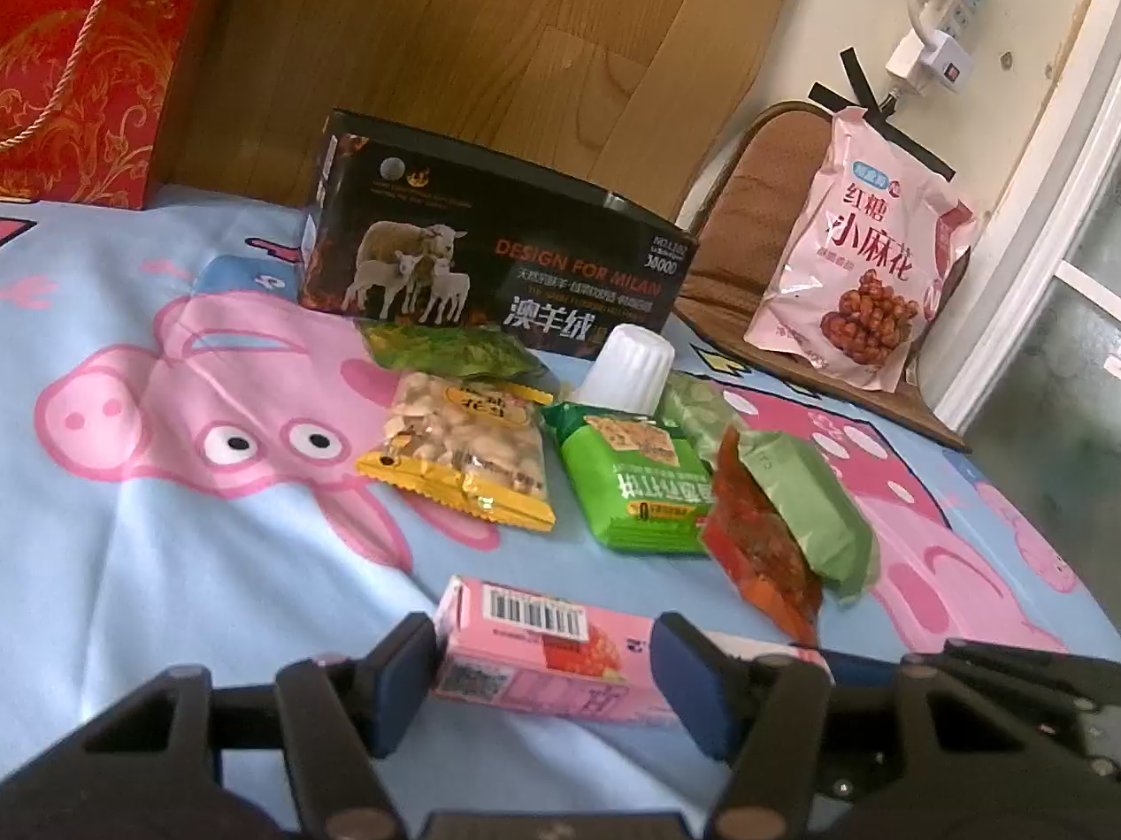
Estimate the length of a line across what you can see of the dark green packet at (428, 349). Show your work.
True span ≈ 7.9 cm
Edge pixels: (364, 342), (544, 362)
Apparent span = √((544 − 364)² + (362 − 342)²) = 181 px
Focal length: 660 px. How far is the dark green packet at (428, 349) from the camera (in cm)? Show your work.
Distance = focal length × true span / apparent span = 660 × 7.9 / 181 = 28.8 cm
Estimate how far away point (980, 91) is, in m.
0.529
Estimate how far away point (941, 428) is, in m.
0.615
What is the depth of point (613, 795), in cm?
14.7
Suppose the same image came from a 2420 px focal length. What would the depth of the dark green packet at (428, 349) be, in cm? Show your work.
Distance = focal length × true span / apparent span = 2420 × 7.9 / 181 = 105.6 cm
